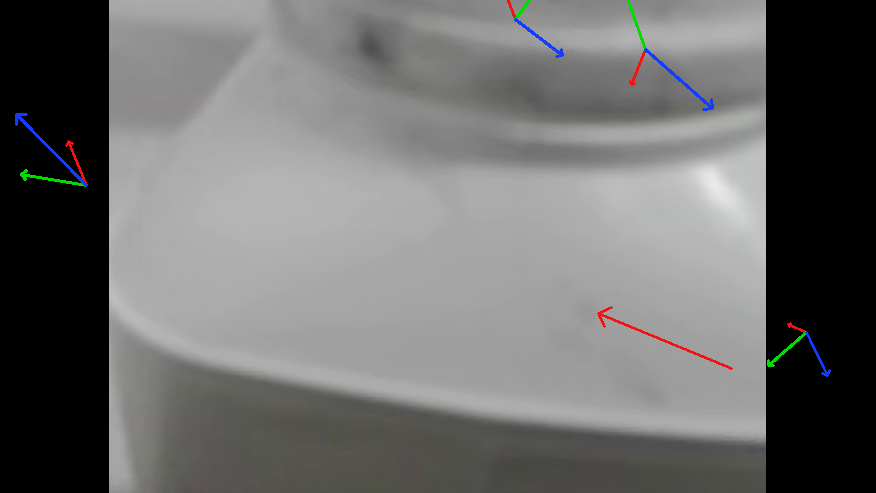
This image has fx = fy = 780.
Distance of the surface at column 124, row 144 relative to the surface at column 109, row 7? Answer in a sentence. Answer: The surface at column 109, row 7 and the surface at column 124, row 144 are 108 millimeters apart.
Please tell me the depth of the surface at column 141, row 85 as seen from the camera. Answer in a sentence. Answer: The distance between the lens and the surface at column 141, row 85 is 256 millimeters.
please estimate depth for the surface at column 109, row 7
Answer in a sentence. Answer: The scene depth at the surface at column 109, row 7 is 305 millimeters.
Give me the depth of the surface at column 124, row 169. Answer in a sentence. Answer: The camera is separated from the surface at column 124, row 169 by 215 millimeters.
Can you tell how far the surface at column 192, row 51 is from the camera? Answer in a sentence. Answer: The z-distance from the camera to the surface at column 192, row 51 is 283 millimeters.
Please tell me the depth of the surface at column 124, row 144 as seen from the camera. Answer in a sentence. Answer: The distance from the camera to the surface at column 124, row 144 comes out to 225 millimeters.
